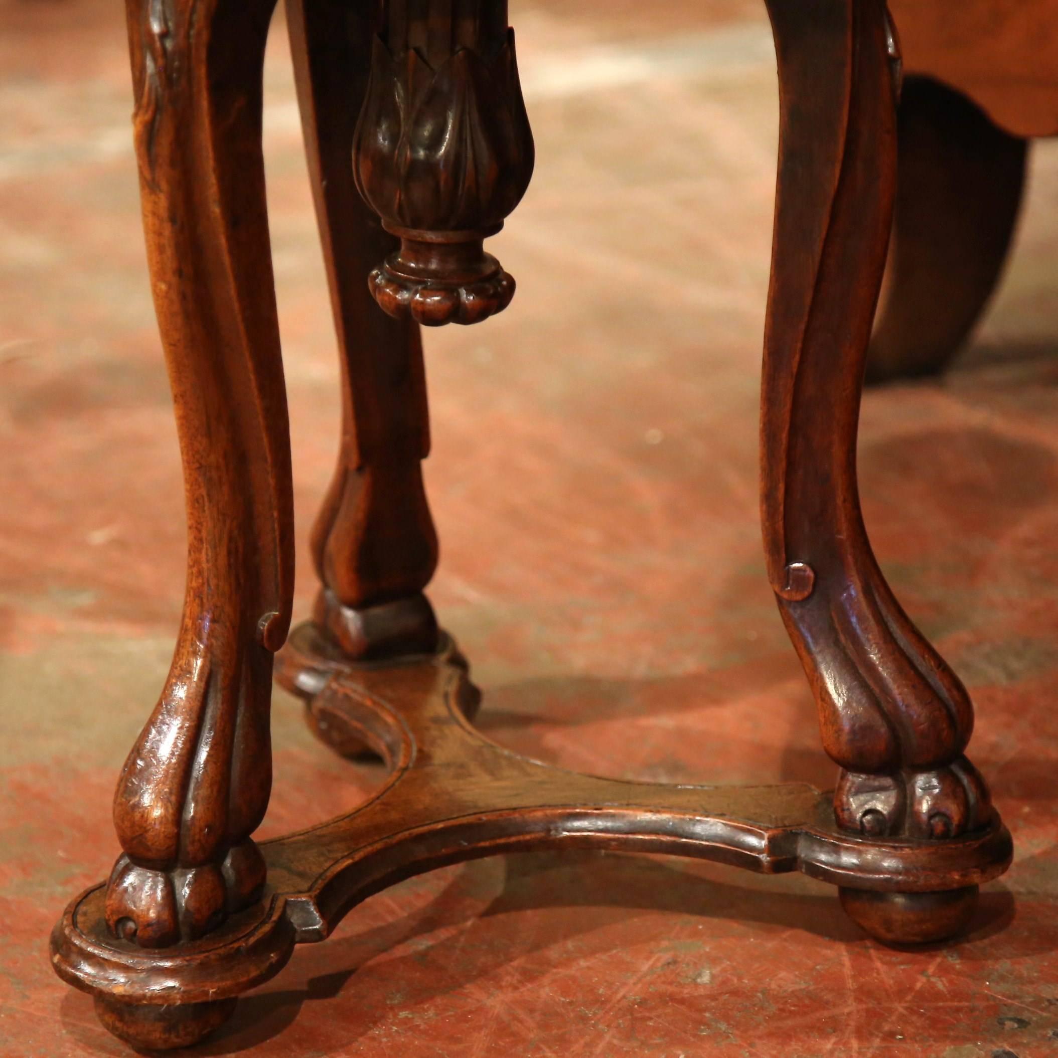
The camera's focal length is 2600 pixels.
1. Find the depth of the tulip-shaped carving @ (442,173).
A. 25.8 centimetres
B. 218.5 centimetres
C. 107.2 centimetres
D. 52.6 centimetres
C
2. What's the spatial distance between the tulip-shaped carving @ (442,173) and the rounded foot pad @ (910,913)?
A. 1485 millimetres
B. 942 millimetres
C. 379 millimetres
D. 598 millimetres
C
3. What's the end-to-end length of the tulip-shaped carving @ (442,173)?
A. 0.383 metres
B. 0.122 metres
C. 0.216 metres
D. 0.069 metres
B
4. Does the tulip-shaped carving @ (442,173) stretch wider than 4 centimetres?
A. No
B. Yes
B
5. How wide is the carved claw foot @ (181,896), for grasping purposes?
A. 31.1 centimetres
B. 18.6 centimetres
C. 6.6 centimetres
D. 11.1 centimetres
C
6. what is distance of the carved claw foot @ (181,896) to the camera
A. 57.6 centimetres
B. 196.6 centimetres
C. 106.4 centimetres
C
